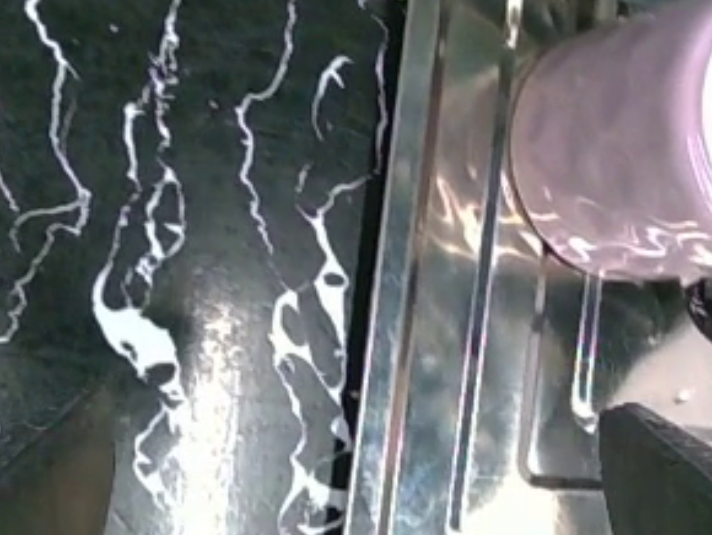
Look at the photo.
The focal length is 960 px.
The surface at (595, 30) has a depth from the camera of 310 millimetres.
Taking depth into account, the surface at (38, 504) and the surface at (541, 273) are 244 millimetres apart.
The surface at (300, 499) has a depth from the camera of 302 millimetres.
